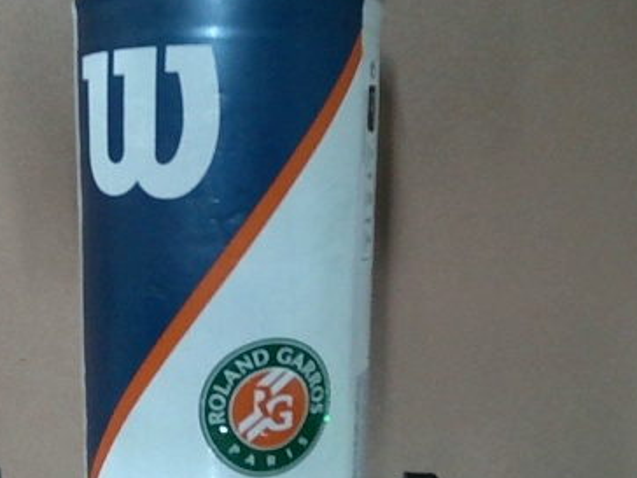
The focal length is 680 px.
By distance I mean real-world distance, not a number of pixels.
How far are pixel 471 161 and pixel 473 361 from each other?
6.3cm

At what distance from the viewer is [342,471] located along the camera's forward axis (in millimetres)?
159

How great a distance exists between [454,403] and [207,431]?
0.343 ft

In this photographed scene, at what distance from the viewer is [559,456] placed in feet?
0.738

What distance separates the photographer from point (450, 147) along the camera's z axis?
211 mm

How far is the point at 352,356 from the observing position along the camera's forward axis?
156mm

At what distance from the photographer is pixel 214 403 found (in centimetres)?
14.1

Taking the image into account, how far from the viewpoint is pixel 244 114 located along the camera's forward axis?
0.440 ft

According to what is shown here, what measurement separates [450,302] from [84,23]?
135mm

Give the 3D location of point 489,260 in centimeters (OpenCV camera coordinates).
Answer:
(5.2, 0.7, 21.6)

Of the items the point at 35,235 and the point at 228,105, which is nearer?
the point at 228,105

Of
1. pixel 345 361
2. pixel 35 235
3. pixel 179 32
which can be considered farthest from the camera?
pixel 35 235

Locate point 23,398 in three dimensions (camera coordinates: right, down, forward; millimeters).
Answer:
(-98, 53, 215)

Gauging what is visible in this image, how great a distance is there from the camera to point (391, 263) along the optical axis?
215 millimetres

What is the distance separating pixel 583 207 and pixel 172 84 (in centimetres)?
13.8

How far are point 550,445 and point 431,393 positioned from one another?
42 millimetres

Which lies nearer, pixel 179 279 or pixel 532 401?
pixel 179 279

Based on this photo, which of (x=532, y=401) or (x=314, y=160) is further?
(x=532, y=401)

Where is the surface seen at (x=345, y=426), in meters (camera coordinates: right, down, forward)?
(0.006, 0.043, 0.158)

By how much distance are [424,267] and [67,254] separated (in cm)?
11.3

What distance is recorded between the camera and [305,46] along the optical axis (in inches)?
5.37

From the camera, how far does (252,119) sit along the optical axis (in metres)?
0.135

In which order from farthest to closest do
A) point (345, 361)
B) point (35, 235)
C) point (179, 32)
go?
point (35, 235) → point (345, 361) → point (179, 32)
